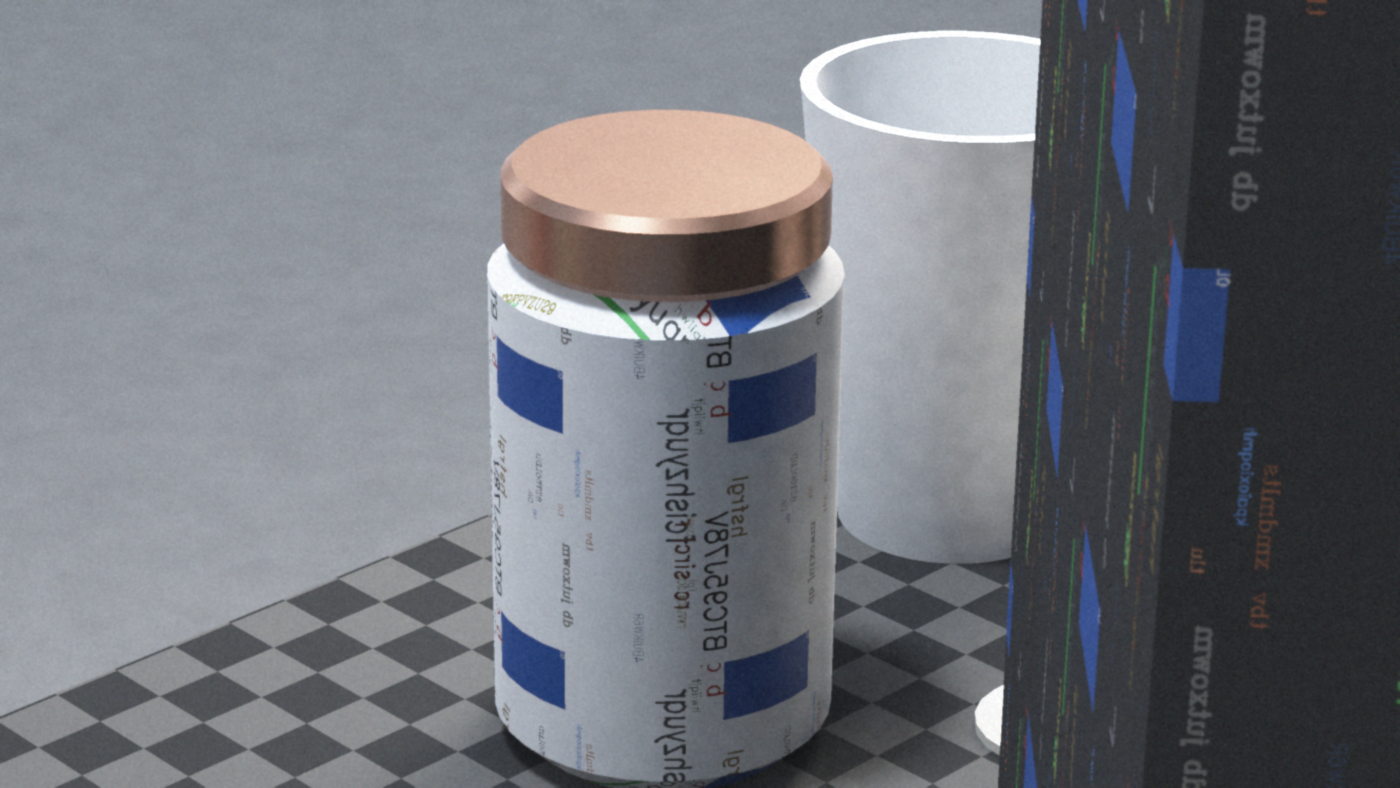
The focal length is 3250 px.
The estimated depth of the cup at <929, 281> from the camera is 0.635 m.
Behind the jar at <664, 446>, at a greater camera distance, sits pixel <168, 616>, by 2.069 m.
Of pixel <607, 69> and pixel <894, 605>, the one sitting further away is pixel <607, 69>.
